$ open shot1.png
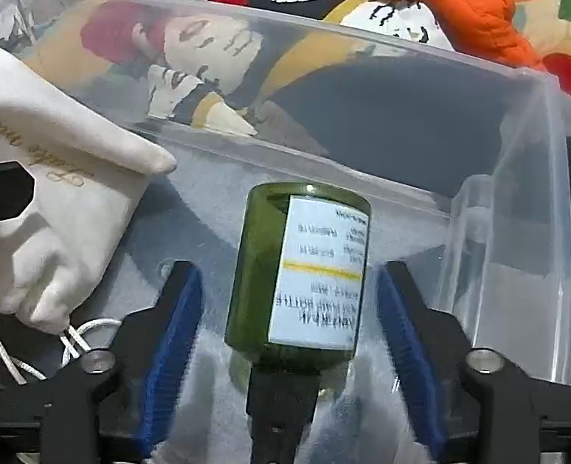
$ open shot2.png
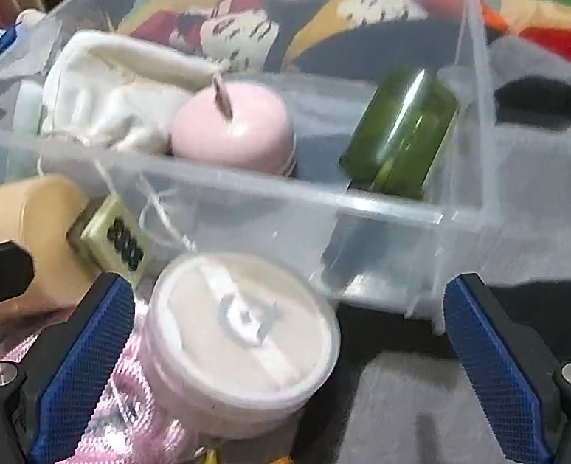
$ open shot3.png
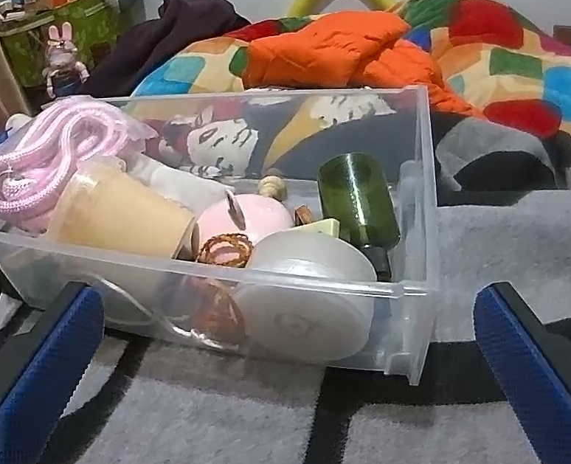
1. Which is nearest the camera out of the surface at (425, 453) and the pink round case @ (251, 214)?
The surface at (425, 453).
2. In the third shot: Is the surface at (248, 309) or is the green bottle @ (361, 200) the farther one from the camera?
The green bottle @ (361, 200).
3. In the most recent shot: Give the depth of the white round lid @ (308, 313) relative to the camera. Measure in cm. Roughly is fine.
Roughly 19 cm.
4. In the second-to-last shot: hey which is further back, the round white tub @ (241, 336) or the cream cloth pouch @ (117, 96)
The cream cloth pouch.
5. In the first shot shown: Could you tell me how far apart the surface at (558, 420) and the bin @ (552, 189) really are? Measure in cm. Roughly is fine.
Roughly 7 cm.
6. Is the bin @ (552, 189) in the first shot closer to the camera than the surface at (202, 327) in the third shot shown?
Yes.
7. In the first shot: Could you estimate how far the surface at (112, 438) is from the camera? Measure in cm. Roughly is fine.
Roughly 7 cm.
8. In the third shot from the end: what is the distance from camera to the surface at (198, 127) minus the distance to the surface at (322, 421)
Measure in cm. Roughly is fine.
Roughly 6 cm.
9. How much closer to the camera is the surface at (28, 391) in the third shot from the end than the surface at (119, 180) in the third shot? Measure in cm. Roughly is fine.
15 cm.
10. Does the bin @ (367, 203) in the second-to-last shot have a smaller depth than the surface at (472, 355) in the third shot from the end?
No.
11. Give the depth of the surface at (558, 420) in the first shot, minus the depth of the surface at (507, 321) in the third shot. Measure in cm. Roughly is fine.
-2 cm.
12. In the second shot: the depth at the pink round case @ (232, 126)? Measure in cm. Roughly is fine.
Roughly 20 cm.
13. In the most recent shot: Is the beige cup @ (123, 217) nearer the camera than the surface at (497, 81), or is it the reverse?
The beige cup @ (123, 217).
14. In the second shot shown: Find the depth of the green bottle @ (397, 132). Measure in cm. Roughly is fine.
Roughly 19 cm.
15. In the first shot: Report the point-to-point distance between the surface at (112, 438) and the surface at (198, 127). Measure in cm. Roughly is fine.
Roughly 17 cm.
